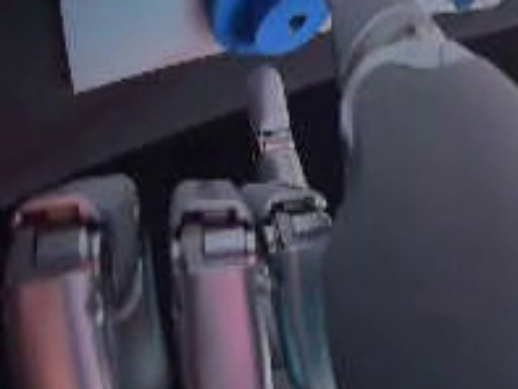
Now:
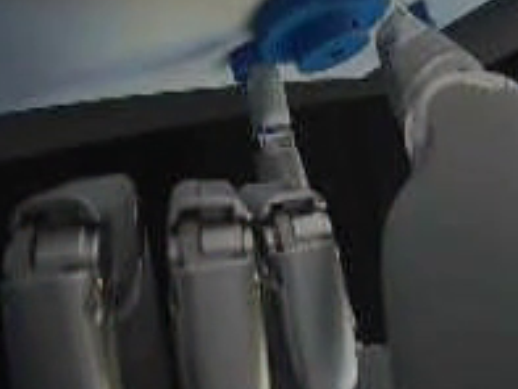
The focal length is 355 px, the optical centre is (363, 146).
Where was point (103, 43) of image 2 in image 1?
out of view
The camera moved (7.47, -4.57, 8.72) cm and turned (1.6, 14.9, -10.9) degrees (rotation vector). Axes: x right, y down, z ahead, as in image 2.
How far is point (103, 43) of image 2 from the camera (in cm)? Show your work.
Same point in image 1: out of view, so can't triangulate
Depth by eye ≈ 10.5 cm
